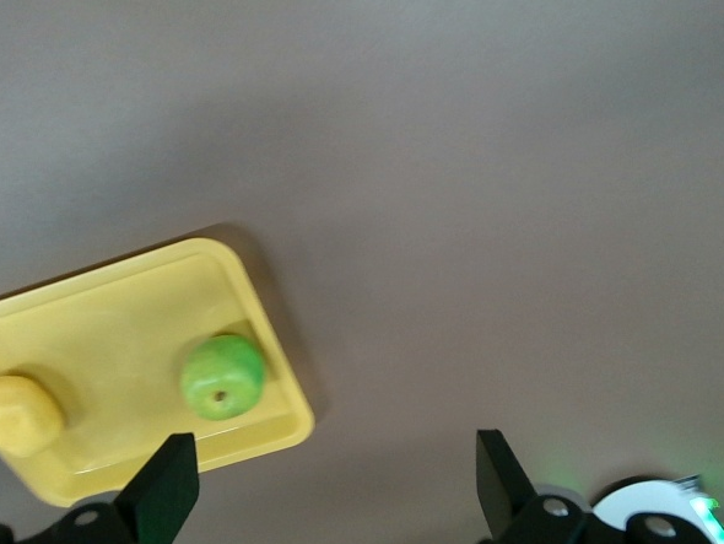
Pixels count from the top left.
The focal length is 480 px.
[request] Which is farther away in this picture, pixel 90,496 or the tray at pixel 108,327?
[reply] pixel 90,496
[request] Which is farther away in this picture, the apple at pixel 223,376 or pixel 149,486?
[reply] apple at pixel 223,376
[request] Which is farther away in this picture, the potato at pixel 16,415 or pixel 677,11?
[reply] potato at pixel 16,415
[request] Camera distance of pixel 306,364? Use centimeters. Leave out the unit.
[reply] 52.7
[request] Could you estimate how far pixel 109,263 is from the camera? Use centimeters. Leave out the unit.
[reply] 46.3
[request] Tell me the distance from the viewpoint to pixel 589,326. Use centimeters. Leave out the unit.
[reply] 52.4
